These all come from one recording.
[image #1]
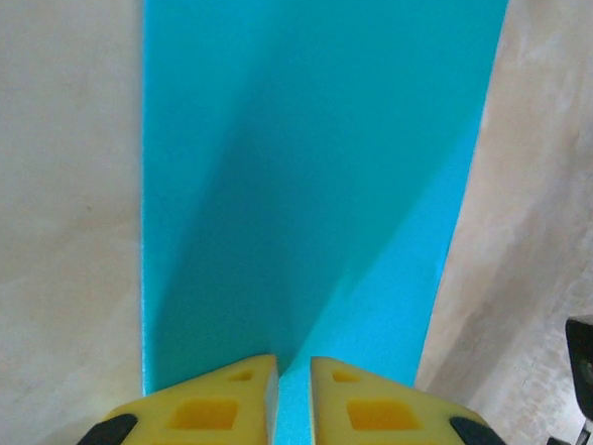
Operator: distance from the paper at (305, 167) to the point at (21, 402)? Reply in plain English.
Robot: Taking depth into account, the paper at (305, 167) and the point at (21, 402) are 6.3cm apart.
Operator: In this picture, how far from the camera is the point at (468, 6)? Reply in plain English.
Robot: The point at (468, 6) has a depth from the camera of 9.9cm.
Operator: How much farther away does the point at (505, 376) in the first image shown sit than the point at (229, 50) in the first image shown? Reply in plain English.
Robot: The range offset of the point at (505, 376) in the first image shown beyond the point at (229, 50) in the first image shown is 15.4cm.
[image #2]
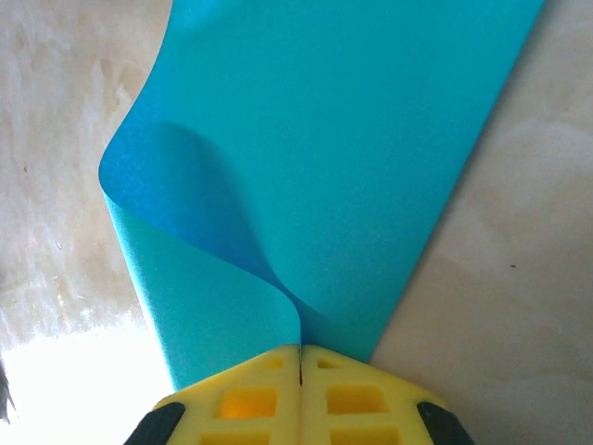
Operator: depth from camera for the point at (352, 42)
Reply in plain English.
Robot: From the viewpoint of this photo, the point at (352, 42) is 7.5cm away.
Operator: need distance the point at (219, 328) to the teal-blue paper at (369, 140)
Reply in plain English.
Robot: The direct distance between the point at (219, 328) and the teal-blue paper at (369, 140) works out to 7.0cm.
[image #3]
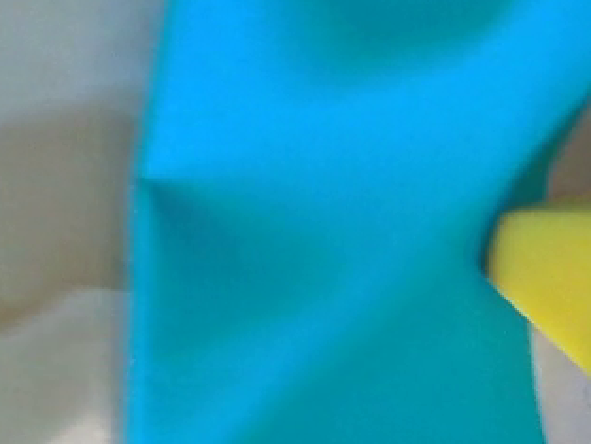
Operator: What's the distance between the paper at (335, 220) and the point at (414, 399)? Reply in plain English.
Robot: The point at (414, 399) lies at a distance from the paper at (335, 220) of about 4.5cm.
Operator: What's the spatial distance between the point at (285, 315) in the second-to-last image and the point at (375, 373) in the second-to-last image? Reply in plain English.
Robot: The point at (285, 315) in the second-to-last image and the point at (375, 373) in the second-to-last image are 2.9cm apart.
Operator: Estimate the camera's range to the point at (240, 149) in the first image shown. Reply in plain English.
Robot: The picture puts the point at (240, 149) in the first image shown at a depth of 7.0cm.
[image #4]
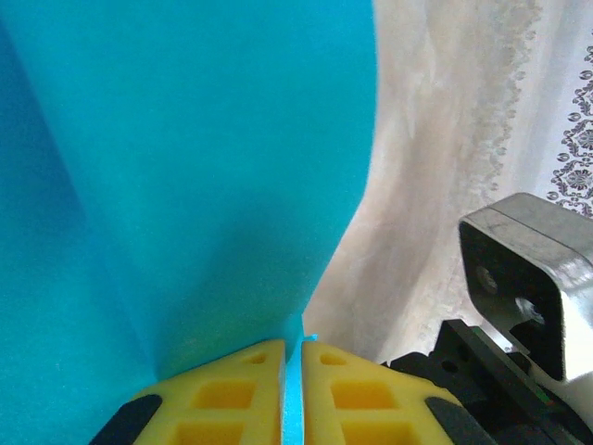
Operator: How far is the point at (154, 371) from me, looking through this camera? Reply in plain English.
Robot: The range from the camera to the point at (154, 371) is 7.0cm.
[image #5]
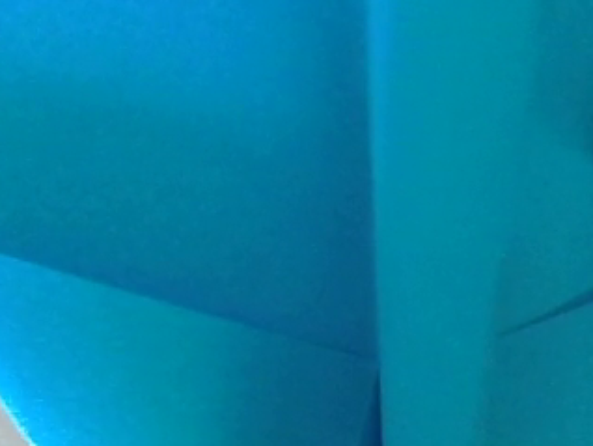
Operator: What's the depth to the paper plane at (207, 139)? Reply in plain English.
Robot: Seen from the camera, the paper plane at (207, 139) lies at a depth of 8.6cm.
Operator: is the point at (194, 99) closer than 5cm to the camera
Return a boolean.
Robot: false
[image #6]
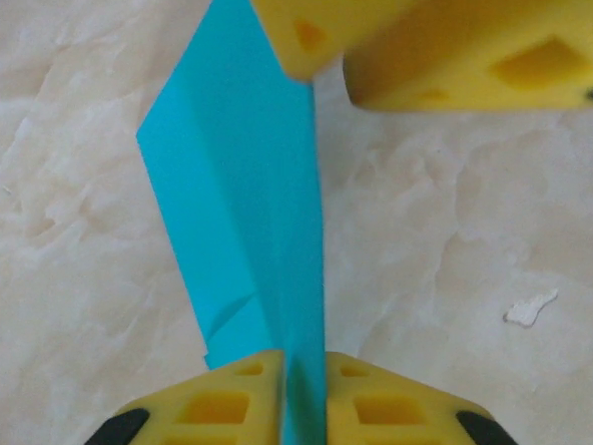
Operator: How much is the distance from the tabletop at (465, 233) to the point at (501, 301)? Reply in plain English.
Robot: Between the tabletop at (465, 233) and the point at (501, 301), the distance is 2.3cm.
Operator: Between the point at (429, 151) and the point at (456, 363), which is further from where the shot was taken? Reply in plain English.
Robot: Looking at the point at (456, 363) and the point at (429, 151), the one further back is the point at (429, 151).
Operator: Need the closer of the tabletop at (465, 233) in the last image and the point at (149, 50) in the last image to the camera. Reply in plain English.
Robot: From the camera's viewpoint, the closer of the tabletop at (465, 233) in the last image and the point at (149, 50) in the last image is the tabletop at (465, 233) in the last image.
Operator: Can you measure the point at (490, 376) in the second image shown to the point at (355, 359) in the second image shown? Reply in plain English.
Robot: The estimated distance from the point at (355, 359) in the second image shown to the point at (490, 376) in the second image shown is 2.8cm.
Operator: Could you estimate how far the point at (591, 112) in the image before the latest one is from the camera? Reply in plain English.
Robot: Along the camera's viewing axis, the point at (591, 112) in the image before the latest one is 8.1cm out.
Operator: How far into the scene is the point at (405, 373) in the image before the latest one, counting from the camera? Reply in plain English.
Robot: The point at (405, 373) in the image before the latest one appears at a camera distance of 7.9cm.
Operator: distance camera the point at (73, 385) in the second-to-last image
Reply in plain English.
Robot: The point at (73, 385) in the second-to-last image has a depth from the camera of 8.7cm.
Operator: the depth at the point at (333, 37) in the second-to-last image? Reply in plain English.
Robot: In camera coordinates, the point at (333, 37) in the second-to-last image has a depth of 8.4cm.
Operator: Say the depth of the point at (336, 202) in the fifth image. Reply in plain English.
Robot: Along the camera's viewing axis, the point at (336, 202) in the fifth image is 8.5cm out.
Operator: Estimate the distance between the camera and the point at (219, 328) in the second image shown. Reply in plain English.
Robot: The picture puts the point at (219, 328) in the second image shown at a depth of 10.9cm.
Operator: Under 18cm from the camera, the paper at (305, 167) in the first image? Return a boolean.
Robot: true
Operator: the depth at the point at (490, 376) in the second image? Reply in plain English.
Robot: The depth of the point at (490, 376) in the second image is 6.8cm.
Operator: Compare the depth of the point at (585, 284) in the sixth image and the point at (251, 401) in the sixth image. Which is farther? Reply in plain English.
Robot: Between the point at (585, 284) in the sixth image and the point at (251, 401) in the sixth image, the greater distance from the camera belongs to the point at (585, 284) in the sixth image.
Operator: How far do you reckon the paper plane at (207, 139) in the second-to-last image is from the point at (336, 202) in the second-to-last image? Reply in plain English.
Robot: The 3D distance between the paper plane at (207, 139) in the second-to-last image and the point at (336, 202) in the second-to-last image comes to 1.6cm.
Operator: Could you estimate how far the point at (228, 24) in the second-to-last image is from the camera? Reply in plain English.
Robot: The point at (228, 24) in the second-to-last image appears at a camera distance of 8.4cm.
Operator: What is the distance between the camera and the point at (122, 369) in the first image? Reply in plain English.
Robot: The picture puts the point at (122, 369) in the first image at a depth of 6.8cm.
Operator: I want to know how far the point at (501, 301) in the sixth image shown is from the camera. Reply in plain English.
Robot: From the lens, the point at (501, 301) in the sixth image shown is about 11.8cm away.
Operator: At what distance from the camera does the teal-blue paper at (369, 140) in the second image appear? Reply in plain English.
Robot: The teal-blue paper at (369, 140) in the second image has a depth from the camera of 7.6cm.
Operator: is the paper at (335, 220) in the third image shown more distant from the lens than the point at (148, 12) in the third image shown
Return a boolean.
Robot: true
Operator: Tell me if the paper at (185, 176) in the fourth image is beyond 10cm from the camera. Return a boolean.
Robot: false
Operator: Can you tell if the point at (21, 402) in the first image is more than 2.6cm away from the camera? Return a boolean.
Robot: true
